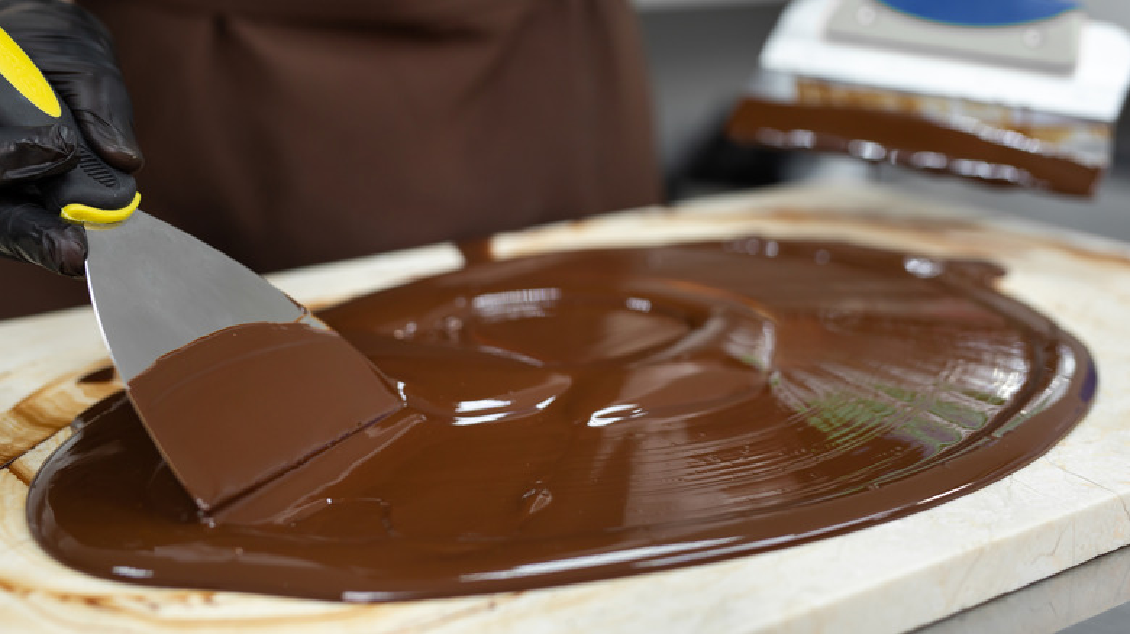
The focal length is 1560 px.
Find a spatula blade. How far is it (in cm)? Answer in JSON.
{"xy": [223, 362], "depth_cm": 55.4}
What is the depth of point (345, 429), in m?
0.562
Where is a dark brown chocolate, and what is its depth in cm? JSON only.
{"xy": [607, 426], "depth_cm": 58.1}
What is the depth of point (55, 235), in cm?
53.3
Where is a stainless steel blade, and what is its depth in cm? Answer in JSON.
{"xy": [168, 291], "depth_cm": 55.6}
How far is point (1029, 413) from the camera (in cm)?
59.9
